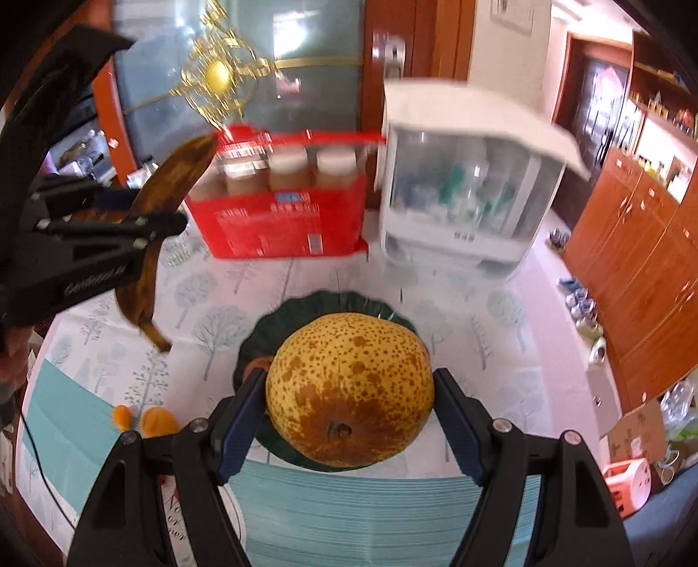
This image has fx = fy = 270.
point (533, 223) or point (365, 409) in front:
Point (365, 409).
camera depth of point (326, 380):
8cm.
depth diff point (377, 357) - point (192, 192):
-23cm.
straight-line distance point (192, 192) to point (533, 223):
51cm.
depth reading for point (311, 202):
35cm.
